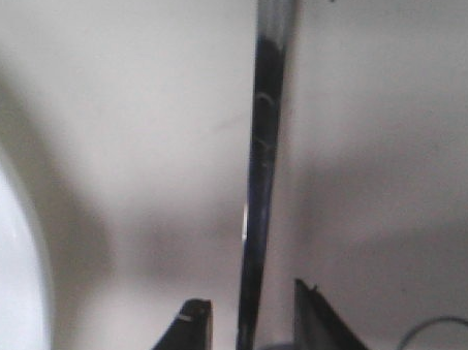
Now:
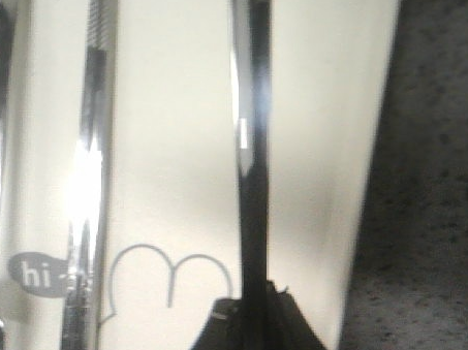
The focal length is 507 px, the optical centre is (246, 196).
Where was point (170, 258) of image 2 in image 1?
out of view
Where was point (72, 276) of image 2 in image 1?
out of view
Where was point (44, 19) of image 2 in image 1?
[310, 31]
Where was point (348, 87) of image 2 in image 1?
out of view
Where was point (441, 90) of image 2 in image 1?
out of view
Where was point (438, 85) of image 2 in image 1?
out of view
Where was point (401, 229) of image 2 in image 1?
out of view
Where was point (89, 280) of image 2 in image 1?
out of view
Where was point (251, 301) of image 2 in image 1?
on the gripper
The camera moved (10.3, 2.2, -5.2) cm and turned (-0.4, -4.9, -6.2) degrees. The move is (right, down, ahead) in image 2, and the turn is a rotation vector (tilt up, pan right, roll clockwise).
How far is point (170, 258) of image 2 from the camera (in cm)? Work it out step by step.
In image 1: out of view, so can't triangulate
Depth by eye ~ 19.1 cm
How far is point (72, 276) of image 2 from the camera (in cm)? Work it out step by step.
In image 1: out of view, so can't triangulate
Depth by eye ~ 19.9 cm
